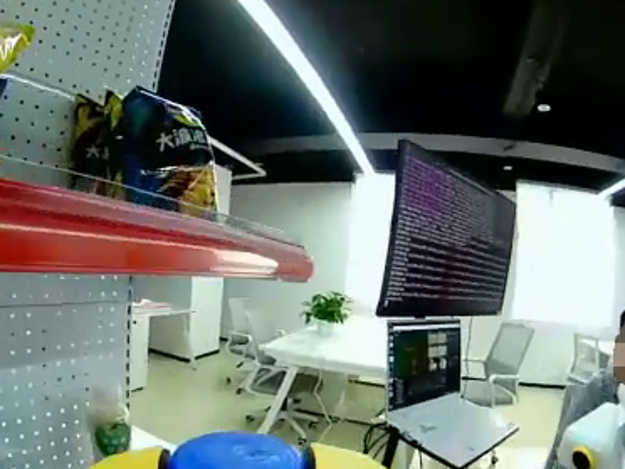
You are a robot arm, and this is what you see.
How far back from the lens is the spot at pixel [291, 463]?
About 0.080 metres from the camera.
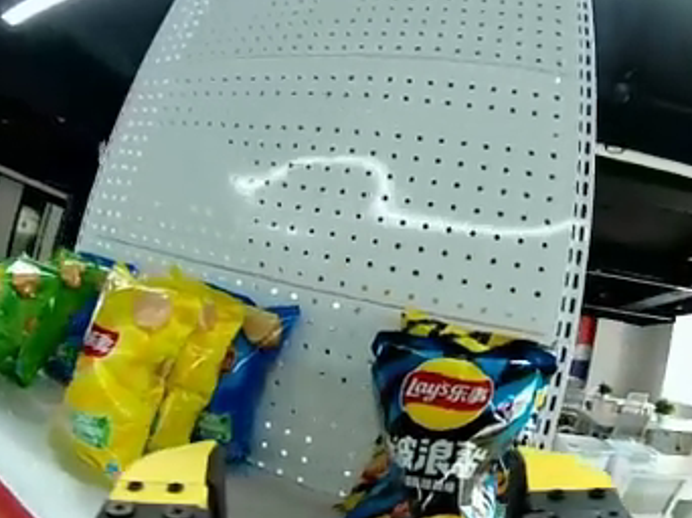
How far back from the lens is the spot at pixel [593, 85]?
About 0.404 metres from the camera.
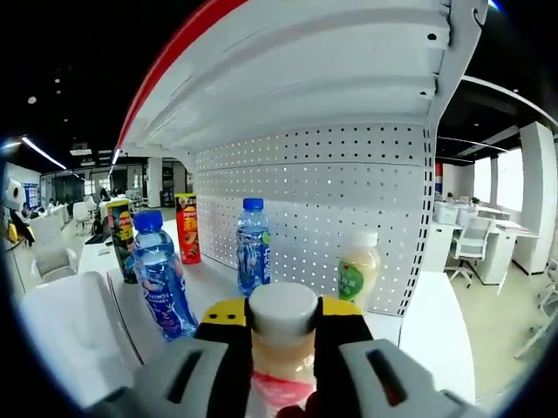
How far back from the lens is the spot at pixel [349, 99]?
About 0.212 metres from the camera.
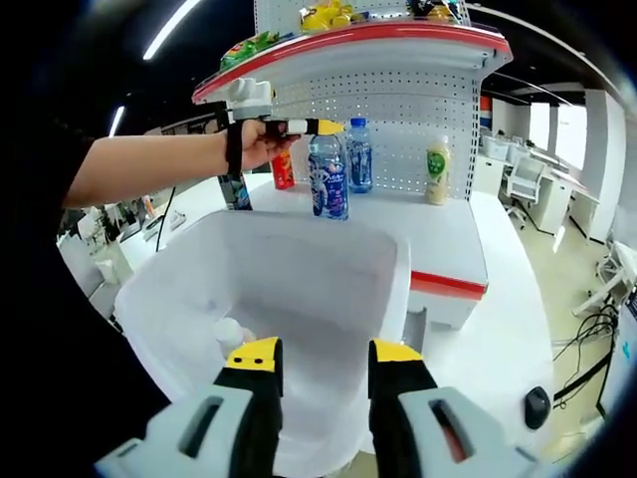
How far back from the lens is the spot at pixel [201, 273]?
About 0.394 metres from the camera.
